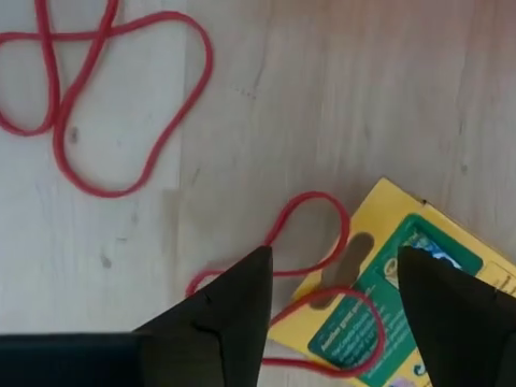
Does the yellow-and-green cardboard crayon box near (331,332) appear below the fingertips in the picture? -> Yes.
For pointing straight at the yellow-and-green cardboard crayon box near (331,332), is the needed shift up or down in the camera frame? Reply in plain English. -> To be aimed dead at the yellow-and-green cardboard crayon box, I should move in my camera view down.
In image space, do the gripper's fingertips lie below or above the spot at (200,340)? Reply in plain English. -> In the frame, the gripper's fingertips are above the spot at (200,340).
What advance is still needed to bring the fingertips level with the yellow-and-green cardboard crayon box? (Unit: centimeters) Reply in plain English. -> Measured along the approach axis, the fingertips are short of the yellow-and-green cardboard crayon box by 0.9 centimeters.
